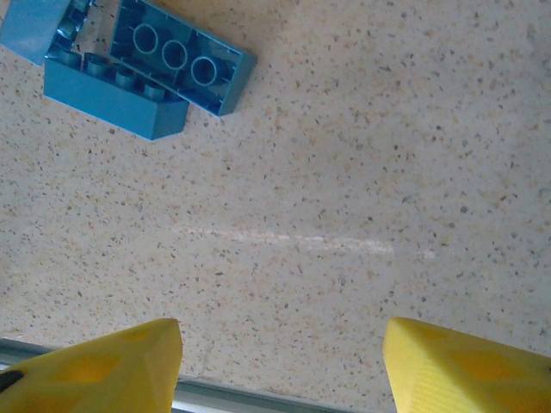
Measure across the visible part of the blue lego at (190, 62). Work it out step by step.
Real size: about 6.6 cm
Edge pixels: (115, 24), (242, 89)
Apparent size = sqrt((242 - 115)^2 + (89 - 24)^2) = 143 px
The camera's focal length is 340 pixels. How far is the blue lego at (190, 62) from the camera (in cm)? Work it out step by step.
Distance from the camera = focal length * real size / apparent size = 340 * 6.6 / 143 = 15.7 cm
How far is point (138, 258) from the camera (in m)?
0.234
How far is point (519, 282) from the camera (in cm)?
17.7
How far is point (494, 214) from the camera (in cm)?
16.9
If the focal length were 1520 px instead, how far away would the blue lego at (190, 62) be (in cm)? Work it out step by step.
Distance from the camera = focal length * real size / apparent size = 1520 * 6.6 / 143 = 70.2 cm
